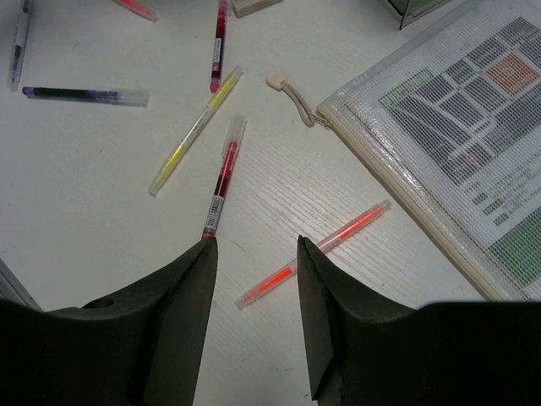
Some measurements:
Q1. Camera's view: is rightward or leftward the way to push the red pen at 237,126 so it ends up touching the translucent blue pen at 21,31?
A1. leftward

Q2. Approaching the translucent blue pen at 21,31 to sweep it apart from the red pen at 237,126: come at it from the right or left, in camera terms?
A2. right

